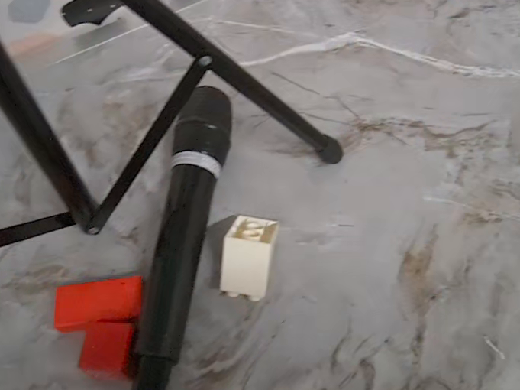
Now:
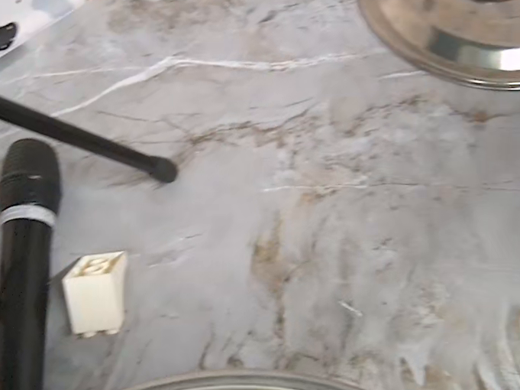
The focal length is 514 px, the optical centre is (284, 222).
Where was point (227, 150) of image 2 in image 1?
[394, 145]
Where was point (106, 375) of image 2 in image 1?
[240, 338]
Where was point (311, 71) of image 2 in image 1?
[495, 84]
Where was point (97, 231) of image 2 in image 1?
[253, 193]
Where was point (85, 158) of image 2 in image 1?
[254, 117]
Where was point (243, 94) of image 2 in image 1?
[420, 91]
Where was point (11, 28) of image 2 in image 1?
out of view
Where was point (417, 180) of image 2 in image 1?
out of view
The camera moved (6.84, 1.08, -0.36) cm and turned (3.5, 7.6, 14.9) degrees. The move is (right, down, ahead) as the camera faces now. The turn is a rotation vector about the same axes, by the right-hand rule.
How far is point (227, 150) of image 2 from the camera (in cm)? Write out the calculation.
In image 1: (394, 145)
Lens distortion: small, but non-square pixels can throw off triangulation
Depth by eye ≈ 44.3 cm
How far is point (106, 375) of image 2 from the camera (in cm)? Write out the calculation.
In image 1: (240, 338)
Lens distortion: small, but non-square pixels can throw off triangulation
Depth by eye ≈ 34.7 cm
